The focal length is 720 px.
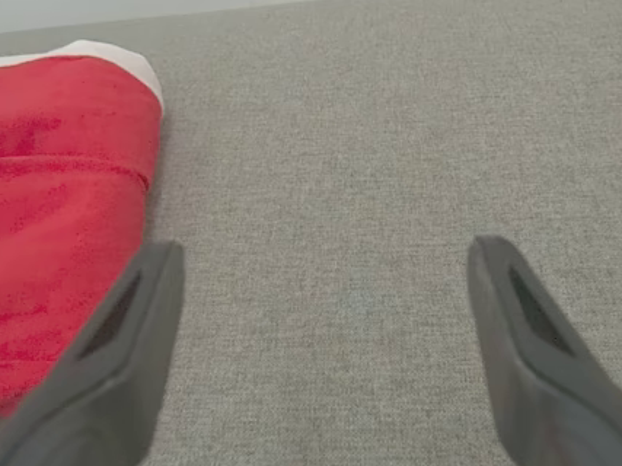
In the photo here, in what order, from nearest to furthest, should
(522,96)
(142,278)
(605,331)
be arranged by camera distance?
(142,278) < (605,331) < (522,96)

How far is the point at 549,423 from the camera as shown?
78mm

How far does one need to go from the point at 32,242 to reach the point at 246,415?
89 millimetres

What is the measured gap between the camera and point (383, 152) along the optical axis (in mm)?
295

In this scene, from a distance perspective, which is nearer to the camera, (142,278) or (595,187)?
(142,278)

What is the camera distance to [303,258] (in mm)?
253

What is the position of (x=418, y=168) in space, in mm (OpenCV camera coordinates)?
(42, -26, 282)

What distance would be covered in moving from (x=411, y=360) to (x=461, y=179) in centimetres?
8.8

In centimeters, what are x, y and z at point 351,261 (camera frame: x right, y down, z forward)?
(1.4, 1.0, 24.9)

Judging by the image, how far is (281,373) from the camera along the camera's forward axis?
21.9 centimetres

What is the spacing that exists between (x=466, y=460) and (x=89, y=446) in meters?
0.135

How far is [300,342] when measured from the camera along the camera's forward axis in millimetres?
226

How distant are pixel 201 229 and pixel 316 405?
9.1 cm

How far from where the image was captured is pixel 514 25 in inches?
14.72

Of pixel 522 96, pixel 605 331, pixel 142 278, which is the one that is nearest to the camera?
pixel 142 278

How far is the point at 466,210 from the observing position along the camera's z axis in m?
0.261

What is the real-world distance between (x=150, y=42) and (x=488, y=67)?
19.8 centimetres

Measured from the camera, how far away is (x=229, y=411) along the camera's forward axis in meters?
0.212

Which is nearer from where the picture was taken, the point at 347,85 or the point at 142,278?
the point at 142,278

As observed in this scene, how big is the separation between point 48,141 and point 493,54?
0.688 feet

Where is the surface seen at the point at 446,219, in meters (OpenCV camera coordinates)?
(0.049, -0.005, 0.259)

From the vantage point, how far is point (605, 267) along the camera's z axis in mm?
233
